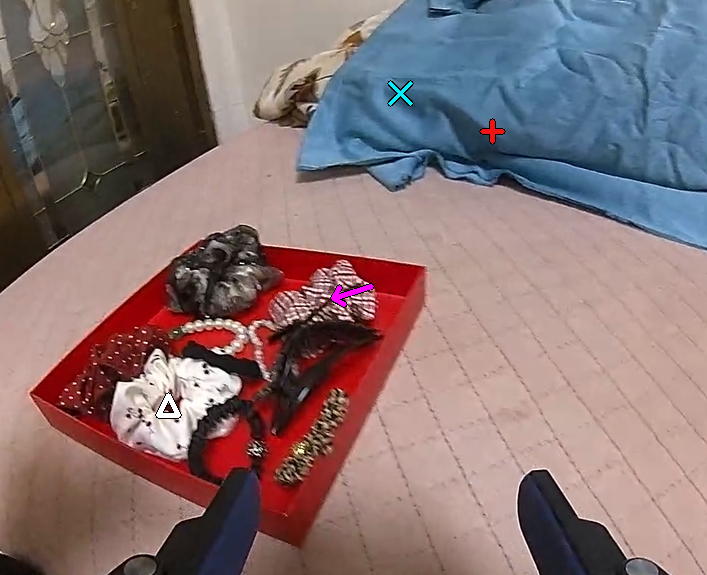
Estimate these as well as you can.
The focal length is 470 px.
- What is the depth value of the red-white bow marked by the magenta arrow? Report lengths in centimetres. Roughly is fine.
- Around 34 centimeters
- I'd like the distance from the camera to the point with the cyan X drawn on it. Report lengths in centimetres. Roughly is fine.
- Around 64 centimeters
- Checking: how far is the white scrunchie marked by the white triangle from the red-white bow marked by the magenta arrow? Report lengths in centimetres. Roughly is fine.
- Around 14 centimeters
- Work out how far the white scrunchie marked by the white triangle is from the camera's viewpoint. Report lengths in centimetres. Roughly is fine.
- Around 29 centimeters
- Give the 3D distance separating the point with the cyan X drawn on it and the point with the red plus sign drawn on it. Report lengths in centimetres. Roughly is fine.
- Around 15 centimeters
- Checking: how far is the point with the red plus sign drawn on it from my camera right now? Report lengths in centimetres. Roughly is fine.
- Around 58 centimeters
